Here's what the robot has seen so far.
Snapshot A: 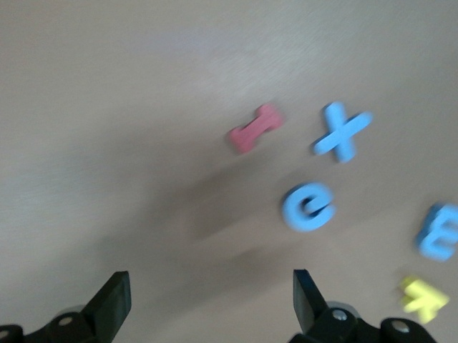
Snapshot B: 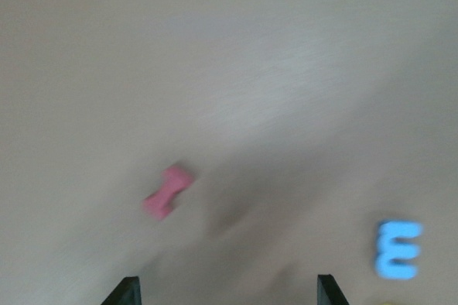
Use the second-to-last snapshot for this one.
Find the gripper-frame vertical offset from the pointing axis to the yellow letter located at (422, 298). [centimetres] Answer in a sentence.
Offset is 3.8 centimeters down.

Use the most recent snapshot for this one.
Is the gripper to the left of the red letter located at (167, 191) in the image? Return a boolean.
false

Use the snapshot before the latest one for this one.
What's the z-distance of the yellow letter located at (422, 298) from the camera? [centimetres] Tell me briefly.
Somewhere near 20.3 centimeters.

